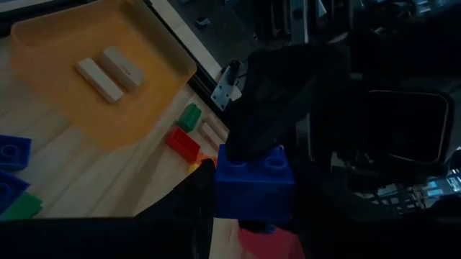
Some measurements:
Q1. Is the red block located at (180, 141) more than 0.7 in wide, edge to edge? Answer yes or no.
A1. yes

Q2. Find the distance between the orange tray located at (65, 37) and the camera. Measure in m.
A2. About 0.359 m from the camera.

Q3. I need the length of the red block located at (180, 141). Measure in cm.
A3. Around 6.9 cm long.

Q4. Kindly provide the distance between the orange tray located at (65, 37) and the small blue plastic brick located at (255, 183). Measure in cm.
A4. Around 41.7 cm, point to point.

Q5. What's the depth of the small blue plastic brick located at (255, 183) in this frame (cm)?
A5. I'd estimate 8.7 cm.

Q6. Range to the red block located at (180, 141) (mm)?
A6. Maybe 442 mm.

